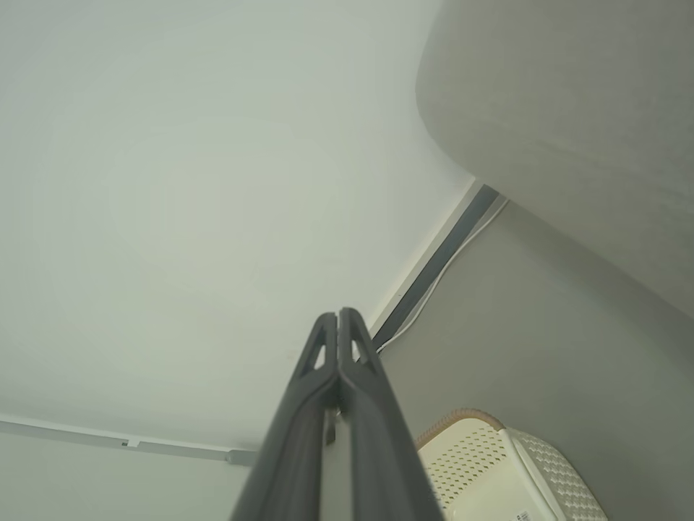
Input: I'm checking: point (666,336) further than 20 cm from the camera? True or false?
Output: true
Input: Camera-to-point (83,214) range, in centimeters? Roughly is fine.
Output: 59
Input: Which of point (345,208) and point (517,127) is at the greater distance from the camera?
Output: point (345,208)
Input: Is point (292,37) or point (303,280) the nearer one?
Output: point (292,37)
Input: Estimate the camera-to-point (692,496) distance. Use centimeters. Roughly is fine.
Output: 34
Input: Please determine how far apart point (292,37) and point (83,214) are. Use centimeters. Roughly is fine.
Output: 45
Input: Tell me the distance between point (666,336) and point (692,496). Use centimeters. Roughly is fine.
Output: 17
